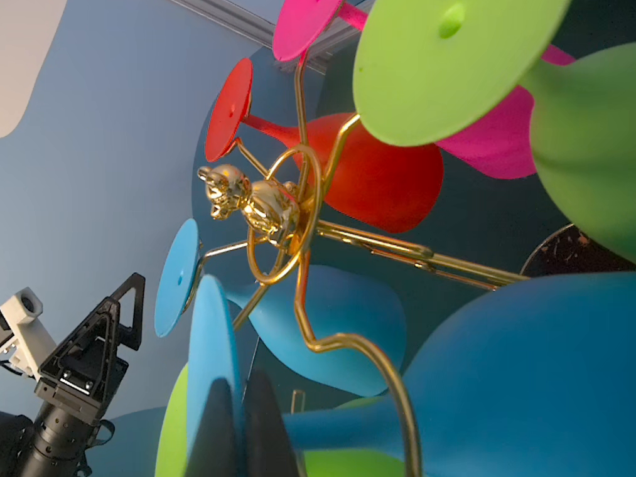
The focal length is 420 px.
- what is distance between pixel (476,311) and pixel (7,440)
(in inches) Round it.
= 17
- Which has the lower depth value, pixel (267,41) or pixel (196,417)?
= pixel (196,417)
- Please give distance of pixel (267,41) from pixel (186,93). (in inches) Round it.
= 8
- Which has the lower depth value, pixel (48,465) or pixel (203,462)?
= pixel (203,462)
- So how far is pixel (196,417) from pixel (203,462)? (in inches) Round it.
= 2
